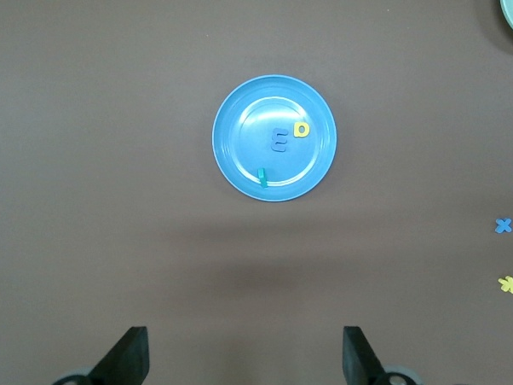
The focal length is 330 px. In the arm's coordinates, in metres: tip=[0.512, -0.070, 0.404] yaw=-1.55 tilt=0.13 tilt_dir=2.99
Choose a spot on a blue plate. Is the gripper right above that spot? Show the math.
Blue plate: pixel (273, 131)
Spot straight below the gripper: (266, 195)
Error right in the picture ≈ 0.015 m
Error up in the picture ≈ 0.103 m
Picture right, in the arm's axes = (cos(yaw), sin(yaw)) = (cos(-1.55), sin(-1.55)) = (0.021, -1.000)
Picture up, in the arm's axes = (-sin(yaw), cos(yaw)) = (1.000, 0.021)
Move = error right × picture right + error up × picture up = 0.015 × (0.021, -1.000) + 0.103 × (1.000, 0.021) = (0.103, -0.013) m
New position = tip + move = (0.512, -0.070) + (0.103, -0.013) = (0.615, -0.083) m
Length of the move = √(0.103² + (-0.013)²) = 0.104 m
Lined up (within 0.02 m)? 0.104 ≥ 0.02, so no
